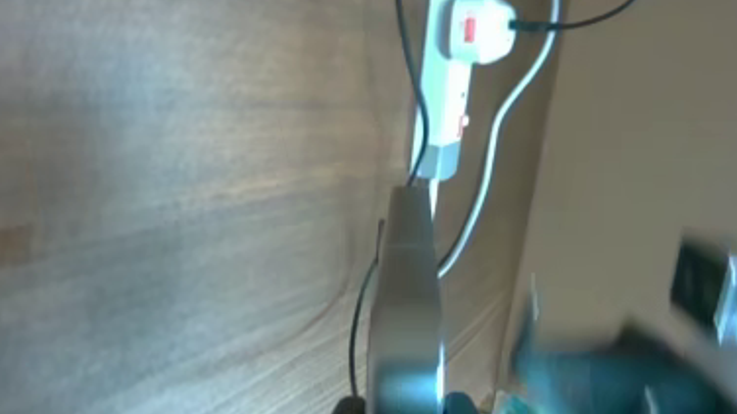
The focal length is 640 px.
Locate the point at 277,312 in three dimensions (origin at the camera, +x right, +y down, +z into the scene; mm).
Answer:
(-56, 66, 400)

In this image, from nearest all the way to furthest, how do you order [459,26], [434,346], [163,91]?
1. [434,346]
2. [163,91]
3. [459,26]

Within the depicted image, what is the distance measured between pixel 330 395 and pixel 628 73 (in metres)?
0.58

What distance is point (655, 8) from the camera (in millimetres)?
778

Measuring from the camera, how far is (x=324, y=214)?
42.2cm

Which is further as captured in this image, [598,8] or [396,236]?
[598,8]

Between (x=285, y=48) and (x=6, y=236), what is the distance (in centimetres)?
17.0

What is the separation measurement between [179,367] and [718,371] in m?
0.27

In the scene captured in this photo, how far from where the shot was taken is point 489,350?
875mm

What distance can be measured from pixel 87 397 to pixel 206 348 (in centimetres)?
7.4

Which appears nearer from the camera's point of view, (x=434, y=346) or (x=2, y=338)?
(x=434, y=346)

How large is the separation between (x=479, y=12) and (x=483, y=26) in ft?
0.03

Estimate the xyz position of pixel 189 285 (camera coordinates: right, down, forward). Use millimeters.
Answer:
(-90, 39, 325)

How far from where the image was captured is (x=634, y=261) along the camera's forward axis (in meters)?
0.85

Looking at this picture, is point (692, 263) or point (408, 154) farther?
point (408, 154)

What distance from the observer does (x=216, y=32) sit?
30.1 centimetres

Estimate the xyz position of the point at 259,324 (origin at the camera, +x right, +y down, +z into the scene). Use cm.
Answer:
(-6.5, 7.0, 38.6)

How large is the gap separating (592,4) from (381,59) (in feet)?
1.65

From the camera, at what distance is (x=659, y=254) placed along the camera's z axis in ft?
2.71

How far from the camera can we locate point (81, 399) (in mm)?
282

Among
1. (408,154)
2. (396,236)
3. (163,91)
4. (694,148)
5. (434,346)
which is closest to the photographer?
(434,346)

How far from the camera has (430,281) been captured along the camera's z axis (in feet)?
0.28

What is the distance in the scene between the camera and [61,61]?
0.24m
